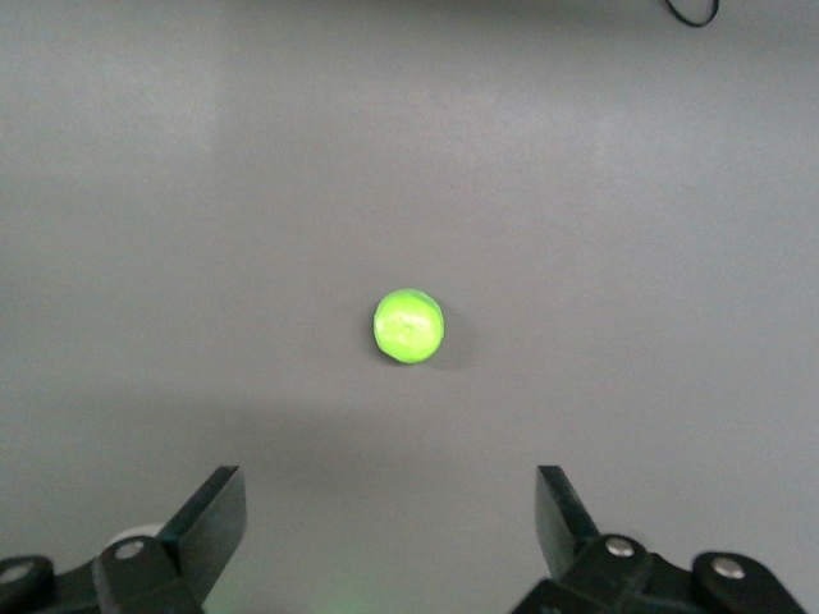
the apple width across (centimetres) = 7.3
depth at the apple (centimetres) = 49.1
